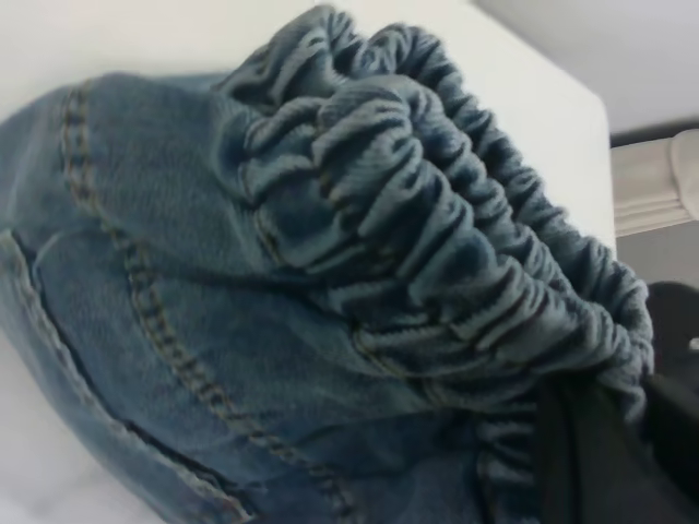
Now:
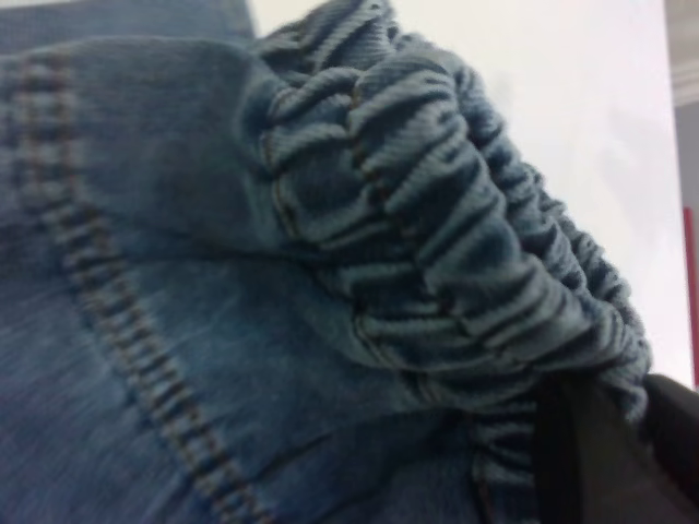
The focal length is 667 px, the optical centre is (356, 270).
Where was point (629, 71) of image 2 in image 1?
[577, 202]
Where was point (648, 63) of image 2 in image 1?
[593, 198]
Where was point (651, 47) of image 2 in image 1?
[596, 186]
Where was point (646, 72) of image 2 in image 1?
[591, 204]
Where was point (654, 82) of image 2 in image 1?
[598, 213]
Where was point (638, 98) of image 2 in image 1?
[584, 223]
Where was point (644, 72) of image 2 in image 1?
[590, 204]
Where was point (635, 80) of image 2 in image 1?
[581, 209]
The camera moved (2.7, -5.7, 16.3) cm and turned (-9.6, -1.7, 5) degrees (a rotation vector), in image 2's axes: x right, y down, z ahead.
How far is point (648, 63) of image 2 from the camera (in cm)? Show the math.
Match in image 1: (593, 198)
Lens distortion: small
Without the rotation = (593, 198) rotated by (9.6, 1.7, -5) degrees = (612, 58)
Shift in x = 612 - 648 = -36 px
Pixels from centre = 612 - 356 = 256 px
Depth = (focal length · move right - pixels from centre · move ahead) / shift = (667 · 2.7 - 256 · 16.3) / (-36) = (1800.9 - 4172.8) / (-36) = -2371.9 / (-36) = 65.9 cm
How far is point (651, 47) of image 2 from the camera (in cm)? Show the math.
Match in image 1: (596, 186)
Lens distortion: small
Without the rotation = (596, 186) rotated by (9.6, 1.7, -5) degrees = (615, 44)
Shift in x = 615 - 651 = -36 px
Pixels from centre = 615 - 356 = 259 px
Depth = (focal length · move right - pixels from centre · move ahead) / shift = (667 · 2.7 - 259 · 16.3) / (-36) = (1800.9 - 4221.7) / (-36) = -2420.8 / (-36) = 67.2 cm
